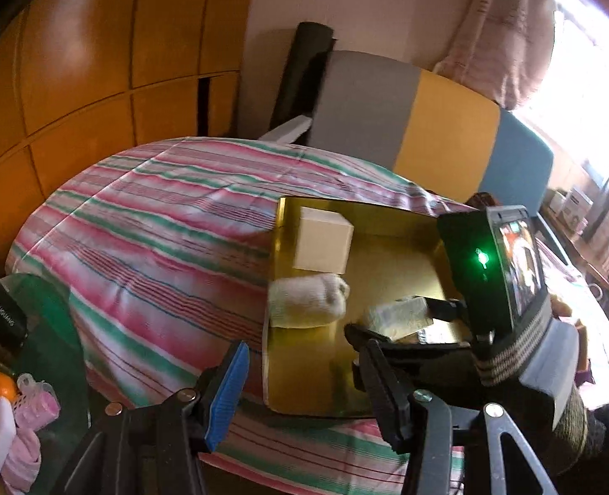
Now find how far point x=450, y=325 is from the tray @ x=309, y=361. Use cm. Approximately 17.4 cm.
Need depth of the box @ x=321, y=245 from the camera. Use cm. Approximately 24.6 cm.
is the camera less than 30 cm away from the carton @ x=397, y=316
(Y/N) Y
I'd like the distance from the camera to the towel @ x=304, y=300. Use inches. Estimated at 8.8 in.
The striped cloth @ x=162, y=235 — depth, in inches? Its depth is about 12.7 in.
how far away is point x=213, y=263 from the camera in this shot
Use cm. Roughly 29.8 cm from the viewpoint.
